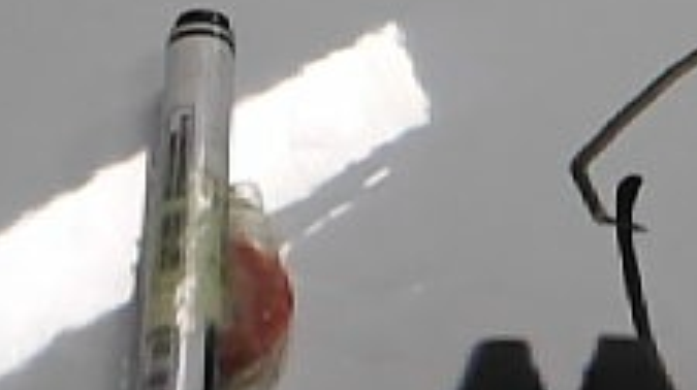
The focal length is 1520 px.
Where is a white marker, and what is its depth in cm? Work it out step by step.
Location: (181, 270)
Edges: (141, 322), (221, 326)
Size in pixels = sqrt((221 - 141)^2 + (326 - 322)^2) = 80 px
Actual size ≈ 1.6 cm
Depth = focal length * actual size / size in pixels = 1520 * 1.6 / 80 = 30.4 cm
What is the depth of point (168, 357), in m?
0.296
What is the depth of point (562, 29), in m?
0.407
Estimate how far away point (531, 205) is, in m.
0.371
